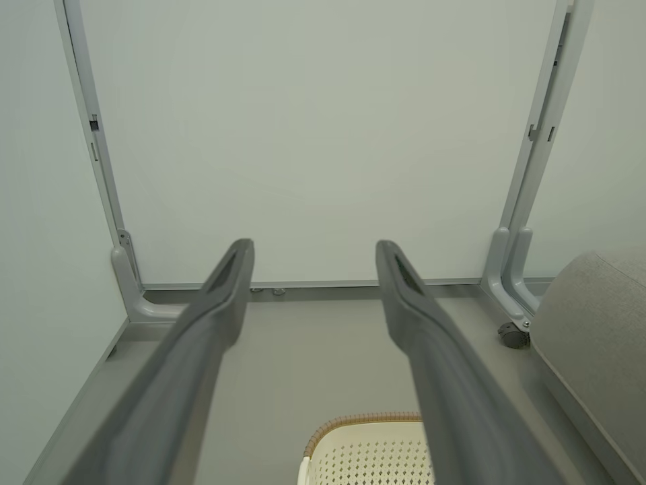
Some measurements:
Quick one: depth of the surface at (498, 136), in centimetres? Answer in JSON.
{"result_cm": 77.1}
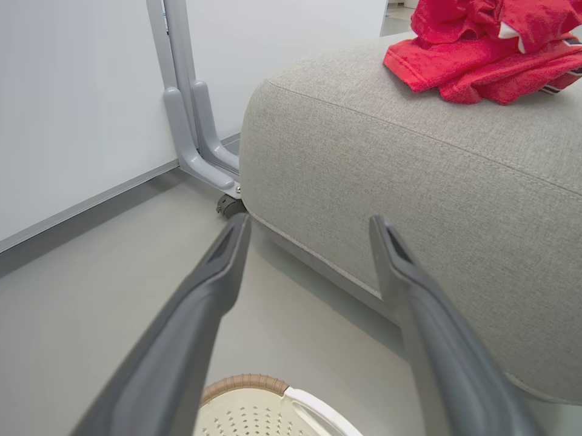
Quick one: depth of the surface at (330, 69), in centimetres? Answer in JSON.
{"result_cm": 37.4}
